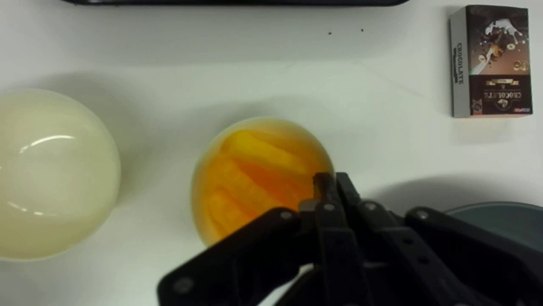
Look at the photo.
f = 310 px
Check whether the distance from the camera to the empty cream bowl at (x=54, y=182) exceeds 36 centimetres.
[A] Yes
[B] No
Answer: B
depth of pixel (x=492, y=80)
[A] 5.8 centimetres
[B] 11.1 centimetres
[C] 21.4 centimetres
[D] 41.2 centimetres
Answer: C
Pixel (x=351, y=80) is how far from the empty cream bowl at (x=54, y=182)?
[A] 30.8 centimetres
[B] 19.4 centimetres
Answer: B
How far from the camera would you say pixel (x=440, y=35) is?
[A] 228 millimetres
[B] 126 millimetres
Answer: A
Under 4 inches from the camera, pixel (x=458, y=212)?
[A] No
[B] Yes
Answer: A
